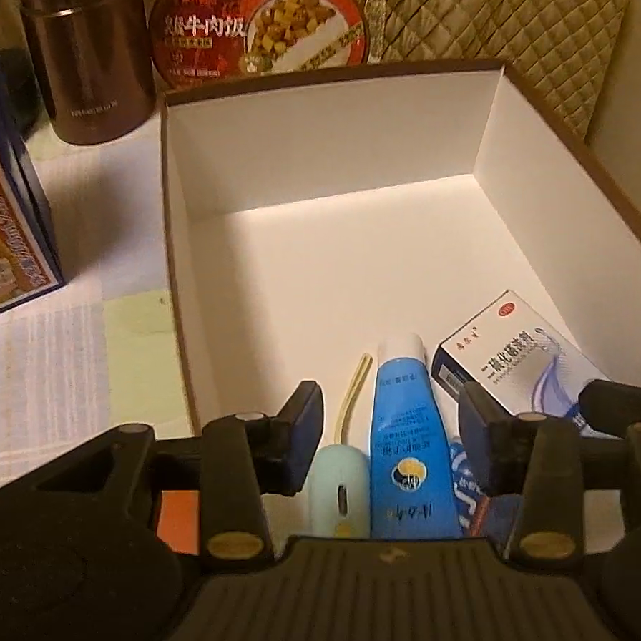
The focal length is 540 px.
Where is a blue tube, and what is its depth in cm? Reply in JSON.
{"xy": [413, 495], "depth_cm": 25.0}
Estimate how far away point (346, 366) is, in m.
0.33
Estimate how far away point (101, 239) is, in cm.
36.4
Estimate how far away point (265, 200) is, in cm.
39.5
